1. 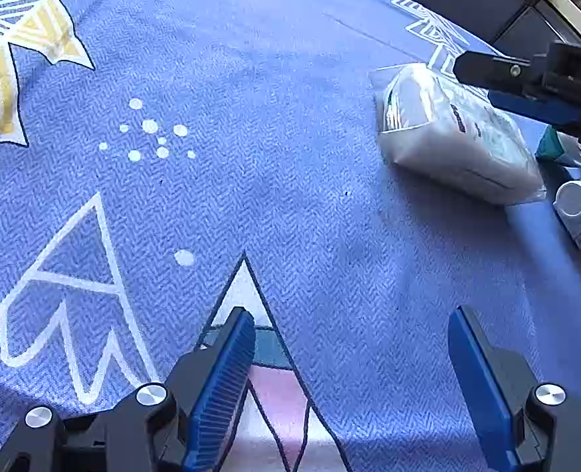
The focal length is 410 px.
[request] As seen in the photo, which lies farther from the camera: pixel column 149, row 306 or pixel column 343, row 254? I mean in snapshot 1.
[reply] Pixel column 343, row 254
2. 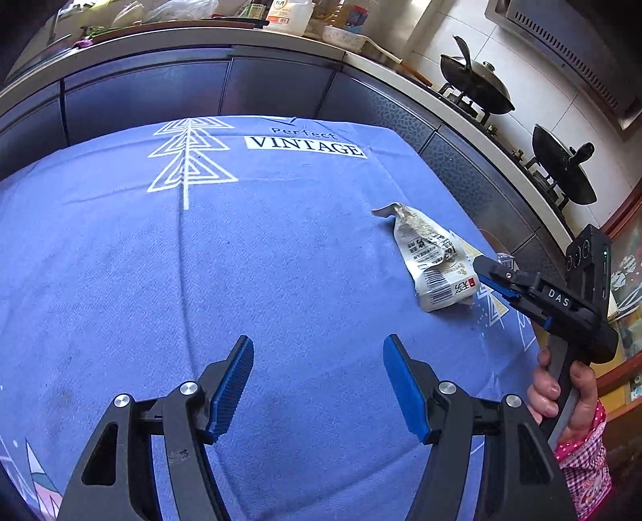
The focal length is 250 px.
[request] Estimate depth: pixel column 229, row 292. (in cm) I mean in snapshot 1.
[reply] 13 cm
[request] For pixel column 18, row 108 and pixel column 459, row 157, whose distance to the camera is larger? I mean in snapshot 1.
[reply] Pixel column 459, row 157
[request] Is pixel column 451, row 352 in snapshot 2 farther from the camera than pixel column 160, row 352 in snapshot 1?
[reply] Yes
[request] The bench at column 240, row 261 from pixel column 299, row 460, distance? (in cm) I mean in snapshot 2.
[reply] 14 cm
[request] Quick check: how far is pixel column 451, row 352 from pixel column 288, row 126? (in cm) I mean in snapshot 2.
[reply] 34 cm
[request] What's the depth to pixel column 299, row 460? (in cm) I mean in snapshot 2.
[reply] 12 cm
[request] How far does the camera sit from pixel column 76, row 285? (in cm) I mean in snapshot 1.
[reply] 11 cm
